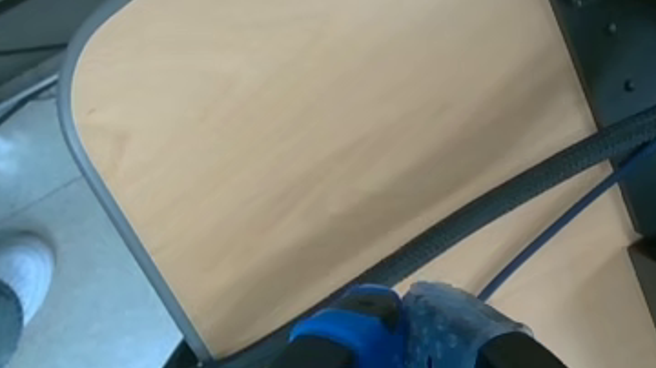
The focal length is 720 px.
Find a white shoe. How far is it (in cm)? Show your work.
Location: (20, 259)
Opposite edges: (0, 240), (44, 293)
Apparent span = √((44 − 0)² + (293 − 240)²) = 69 px
Real span ≈ 10.1 cm
Distance from the camera = focal length × real span / apparent span = 720 × 10.1 / 69 = 105.4 cm
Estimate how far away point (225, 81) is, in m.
0.346
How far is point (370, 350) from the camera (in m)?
0.110
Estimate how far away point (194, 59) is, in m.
0.341
